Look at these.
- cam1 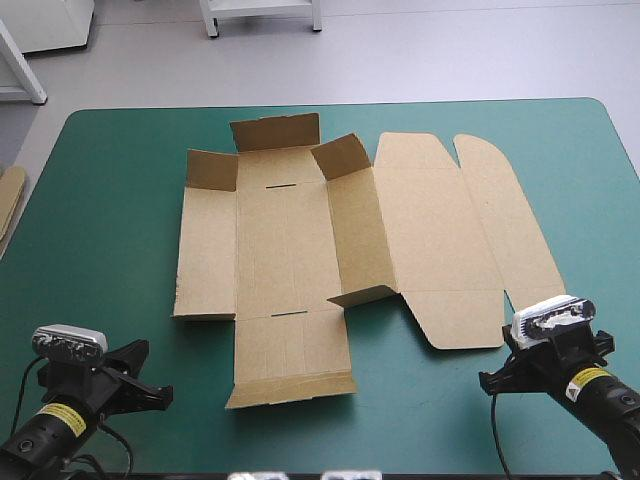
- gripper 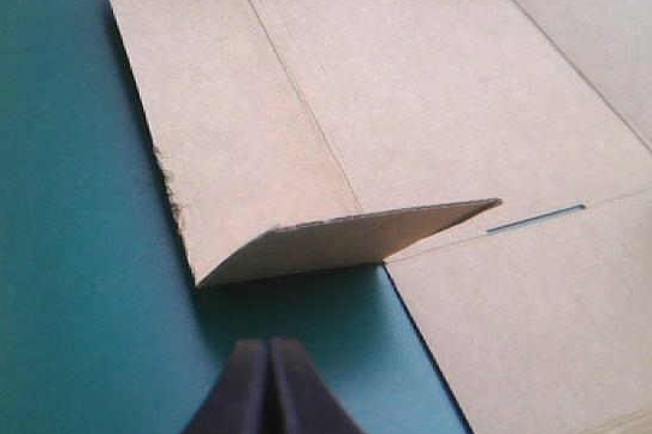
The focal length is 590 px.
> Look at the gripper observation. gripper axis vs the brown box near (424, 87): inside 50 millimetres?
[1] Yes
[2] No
2
